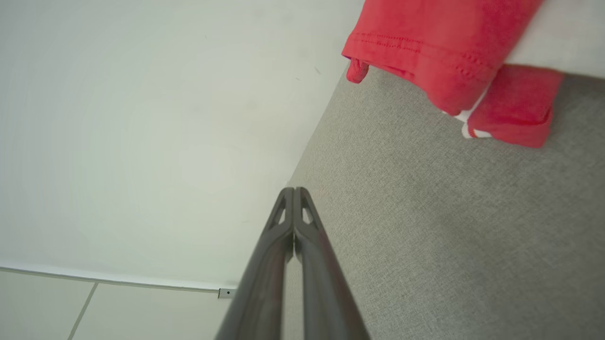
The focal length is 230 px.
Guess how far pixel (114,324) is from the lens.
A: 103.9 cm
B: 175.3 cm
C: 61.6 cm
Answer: C
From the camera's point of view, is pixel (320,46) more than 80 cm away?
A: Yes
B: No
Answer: B
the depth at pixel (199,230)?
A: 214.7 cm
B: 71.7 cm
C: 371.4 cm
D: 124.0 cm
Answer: B
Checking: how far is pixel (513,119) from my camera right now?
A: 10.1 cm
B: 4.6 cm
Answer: A
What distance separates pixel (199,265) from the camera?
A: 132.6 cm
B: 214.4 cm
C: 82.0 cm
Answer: C
